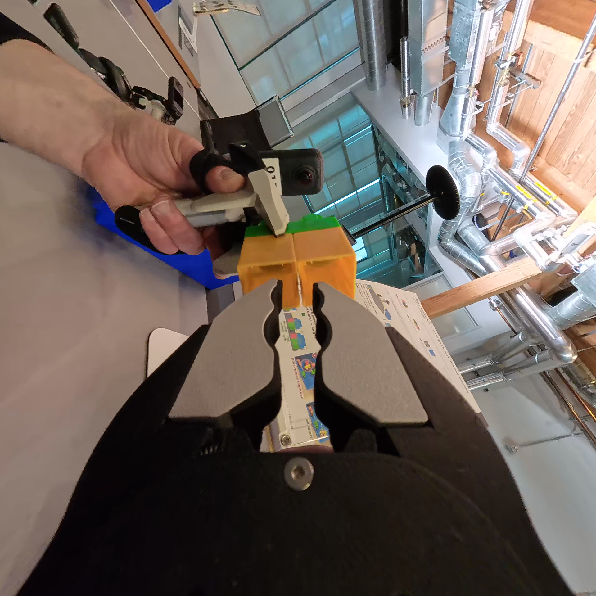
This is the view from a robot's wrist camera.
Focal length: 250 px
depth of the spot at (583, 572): 2.76 m
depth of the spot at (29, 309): 0.26 m
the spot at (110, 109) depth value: 0.19 m
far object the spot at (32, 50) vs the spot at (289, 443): the spot at (289, 443)
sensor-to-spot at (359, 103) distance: 4.44 m
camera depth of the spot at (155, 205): 0.19 m
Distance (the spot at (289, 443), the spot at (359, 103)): 5.61 m
